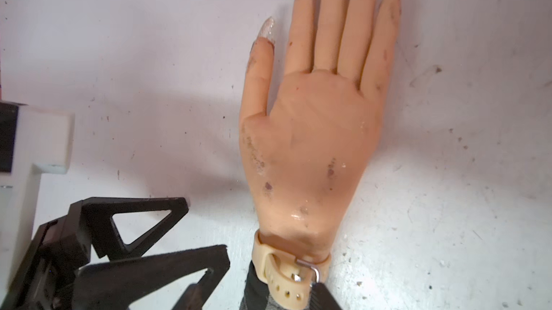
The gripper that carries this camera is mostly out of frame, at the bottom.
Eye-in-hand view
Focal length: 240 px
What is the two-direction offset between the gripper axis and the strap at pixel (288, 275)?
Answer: right by 0.6 inches / down by 1.4 inches
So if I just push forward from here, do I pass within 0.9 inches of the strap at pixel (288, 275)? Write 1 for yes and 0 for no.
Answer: 0
